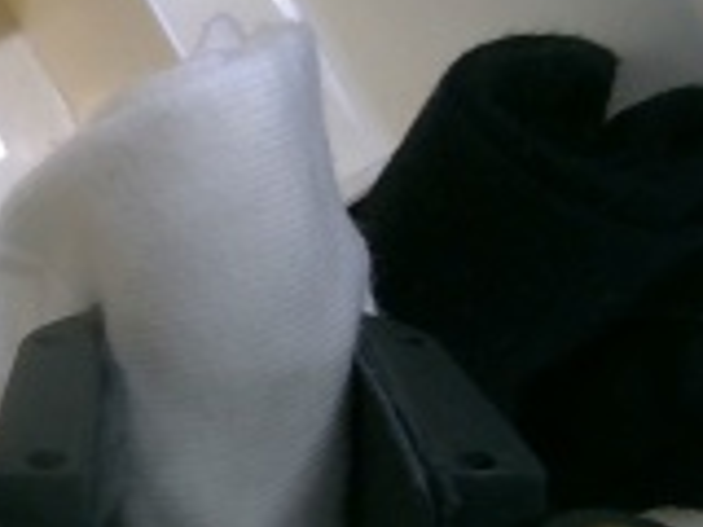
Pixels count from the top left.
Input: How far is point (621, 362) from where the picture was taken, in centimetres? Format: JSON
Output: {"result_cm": 15.4}
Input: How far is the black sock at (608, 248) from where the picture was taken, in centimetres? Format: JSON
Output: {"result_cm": 11.3}
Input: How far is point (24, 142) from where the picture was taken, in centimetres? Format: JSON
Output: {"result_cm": 16.6}
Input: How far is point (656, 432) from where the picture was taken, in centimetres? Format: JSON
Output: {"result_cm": 15.2}
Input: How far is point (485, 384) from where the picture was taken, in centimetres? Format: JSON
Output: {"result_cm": 12.6}
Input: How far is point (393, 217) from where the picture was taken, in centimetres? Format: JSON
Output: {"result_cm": 12.3}
